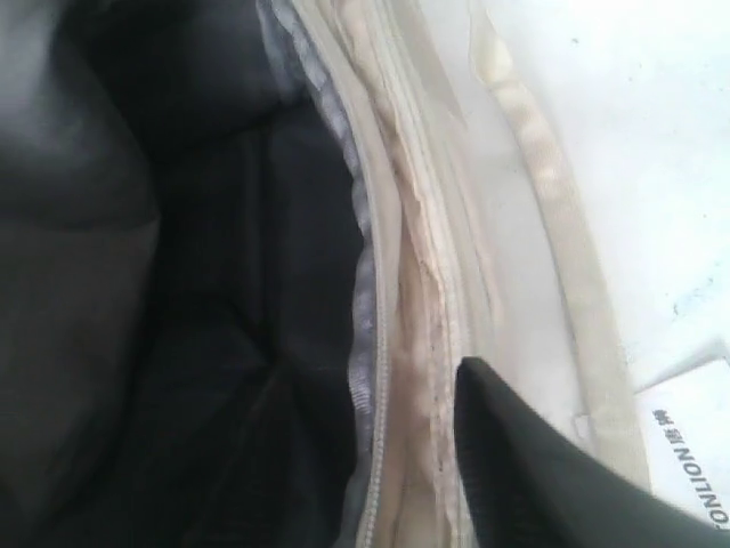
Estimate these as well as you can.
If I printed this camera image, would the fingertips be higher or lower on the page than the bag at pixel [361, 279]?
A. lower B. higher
A.
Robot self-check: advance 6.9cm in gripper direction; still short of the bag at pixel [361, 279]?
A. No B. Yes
A.
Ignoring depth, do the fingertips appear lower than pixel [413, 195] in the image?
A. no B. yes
B.
